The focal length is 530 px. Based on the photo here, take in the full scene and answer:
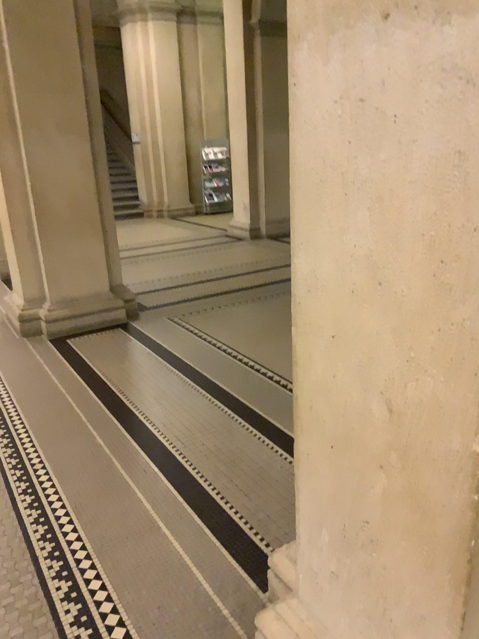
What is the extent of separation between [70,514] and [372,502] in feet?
5.42

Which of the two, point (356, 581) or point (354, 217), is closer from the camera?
point (354, 217)

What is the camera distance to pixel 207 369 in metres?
3.80

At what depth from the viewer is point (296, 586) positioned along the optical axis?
157 centimetres

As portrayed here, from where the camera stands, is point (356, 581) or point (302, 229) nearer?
point (302, 229)

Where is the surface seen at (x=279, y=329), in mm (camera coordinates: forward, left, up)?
(4406, -340, -141)

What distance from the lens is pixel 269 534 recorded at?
217 centimetres

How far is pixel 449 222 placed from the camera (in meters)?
0.85

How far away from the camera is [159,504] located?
7.87ft

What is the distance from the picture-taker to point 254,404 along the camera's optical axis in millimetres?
3264

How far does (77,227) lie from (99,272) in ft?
1.50

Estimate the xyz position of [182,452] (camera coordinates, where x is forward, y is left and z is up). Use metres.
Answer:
(2.80, 0.30, -0.73)

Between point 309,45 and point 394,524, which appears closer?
point 309,45

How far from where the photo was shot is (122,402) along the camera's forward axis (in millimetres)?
3383

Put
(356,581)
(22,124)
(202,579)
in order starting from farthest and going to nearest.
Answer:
(22,124) > (202,579) > (356,581)

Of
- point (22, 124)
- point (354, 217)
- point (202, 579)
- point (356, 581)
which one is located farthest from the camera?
point (22, 124)

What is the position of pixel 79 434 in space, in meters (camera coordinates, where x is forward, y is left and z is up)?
(3.05, 0.91, -0.70)

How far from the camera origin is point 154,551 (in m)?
2.12

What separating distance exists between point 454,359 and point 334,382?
35cm

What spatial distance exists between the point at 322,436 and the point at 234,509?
4.00 feet

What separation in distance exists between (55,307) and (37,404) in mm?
1441

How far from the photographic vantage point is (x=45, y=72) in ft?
13.7

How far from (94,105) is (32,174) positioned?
0.81m
